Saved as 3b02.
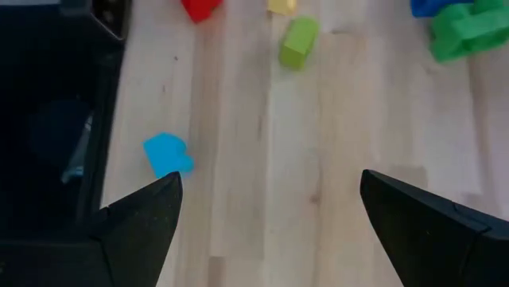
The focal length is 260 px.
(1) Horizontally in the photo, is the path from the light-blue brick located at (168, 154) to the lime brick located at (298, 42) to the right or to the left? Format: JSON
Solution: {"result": "right"}
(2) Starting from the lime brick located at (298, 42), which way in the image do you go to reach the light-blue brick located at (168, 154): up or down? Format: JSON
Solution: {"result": "down"}
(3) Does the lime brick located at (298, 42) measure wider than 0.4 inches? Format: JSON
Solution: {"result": true}
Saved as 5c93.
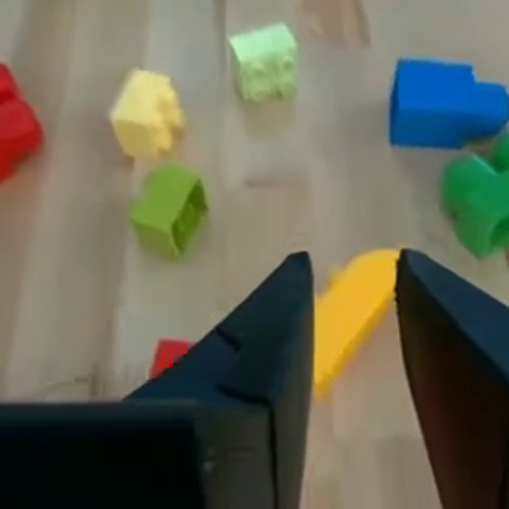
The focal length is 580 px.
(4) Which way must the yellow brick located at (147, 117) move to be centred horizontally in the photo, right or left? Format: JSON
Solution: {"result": "right"}
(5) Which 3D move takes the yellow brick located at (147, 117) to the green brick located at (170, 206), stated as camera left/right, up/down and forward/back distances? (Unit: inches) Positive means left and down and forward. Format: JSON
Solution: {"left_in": -0.7, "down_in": 1.6, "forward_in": -1.0}
